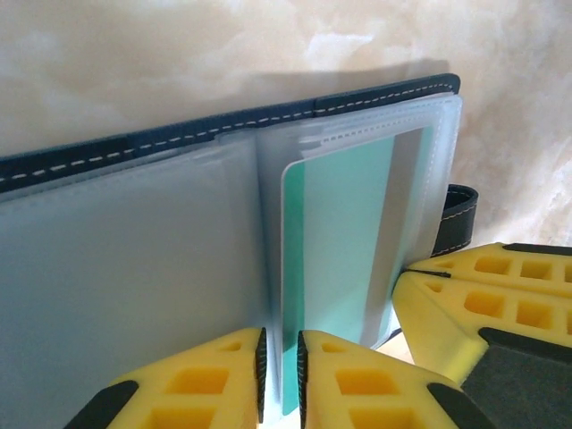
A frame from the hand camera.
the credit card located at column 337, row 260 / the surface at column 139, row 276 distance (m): 0.053
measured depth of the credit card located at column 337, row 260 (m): 0.101
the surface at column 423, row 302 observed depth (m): 0.111
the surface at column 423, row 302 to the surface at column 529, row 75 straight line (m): 0.110
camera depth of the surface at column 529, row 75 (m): 0.145
